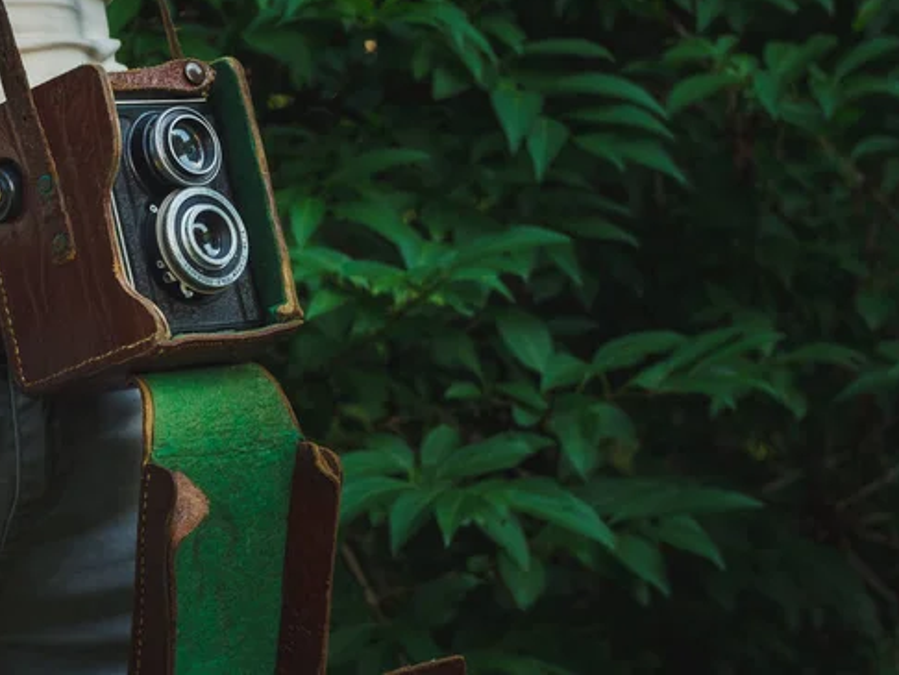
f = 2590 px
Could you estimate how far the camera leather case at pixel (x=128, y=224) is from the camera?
42 inches
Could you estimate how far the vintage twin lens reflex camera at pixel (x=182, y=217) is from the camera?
42 inches
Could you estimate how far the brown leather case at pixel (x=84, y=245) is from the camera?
41 inches
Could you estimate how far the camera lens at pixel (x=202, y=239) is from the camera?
42 inches
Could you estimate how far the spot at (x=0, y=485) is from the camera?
42 inches
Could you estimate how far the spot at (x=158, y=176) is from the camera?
42 inches
